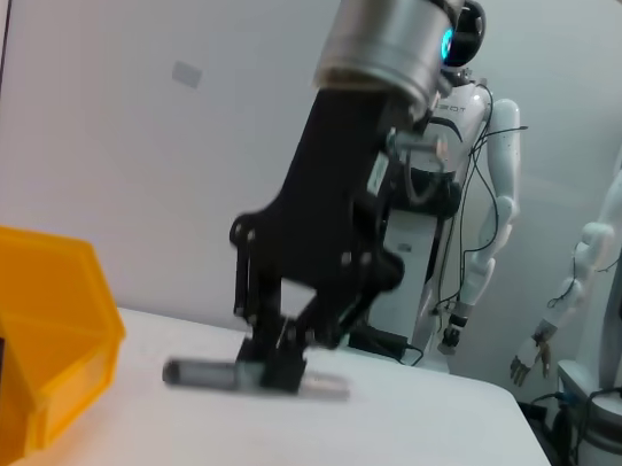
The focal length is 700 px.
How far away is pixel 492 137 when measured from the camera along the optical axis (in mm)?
2263

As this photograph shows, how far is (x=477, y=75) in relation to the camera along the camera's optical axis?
2.739 meters

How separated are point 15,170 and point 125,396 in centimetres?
34.8

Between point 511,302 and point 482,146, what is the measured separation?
822 mm

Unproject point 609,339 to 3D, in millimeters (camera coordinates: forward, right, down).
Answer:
(2531, 1073, 382)

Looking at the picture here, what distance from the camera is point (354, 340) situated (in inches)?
98.44

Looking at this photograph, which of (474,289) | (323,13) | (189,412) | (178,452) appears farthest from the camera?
(474,289)

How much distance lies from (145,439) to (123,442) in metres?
0.015

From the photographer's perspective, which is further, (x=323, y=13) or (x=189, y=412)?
(x=323, y=13)

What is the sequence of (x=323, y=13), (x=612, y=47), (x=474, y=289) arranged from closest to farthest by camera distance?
(x=323, y=13) < (x=474, y=289) < (x=612, y=47)

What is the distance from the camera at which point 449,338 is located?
7.620 feet

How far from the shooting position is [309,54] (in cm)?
73.5

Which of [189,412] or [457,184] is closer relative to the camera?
[189,412]

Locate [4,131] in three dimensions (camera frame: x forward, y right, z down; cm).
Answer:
(76.3, -33.1, -11.0)

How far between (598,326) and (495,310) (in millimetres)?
406

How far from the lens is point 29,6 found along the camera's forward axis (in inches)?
29.25

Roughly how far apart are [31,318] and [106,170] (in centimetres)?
30.0

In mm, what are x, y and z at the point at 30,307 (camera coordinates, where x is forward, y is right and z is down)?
(492, -196, 52)

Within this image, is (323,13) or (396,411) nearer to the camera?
(396,411)

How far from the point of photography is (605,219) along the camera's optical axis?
2367 millimetres

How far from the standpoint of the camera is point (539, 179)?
9.141 ft

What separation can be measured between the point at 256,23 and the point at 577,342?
251.8cm

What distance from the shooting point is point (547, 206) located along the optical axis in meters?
2.801
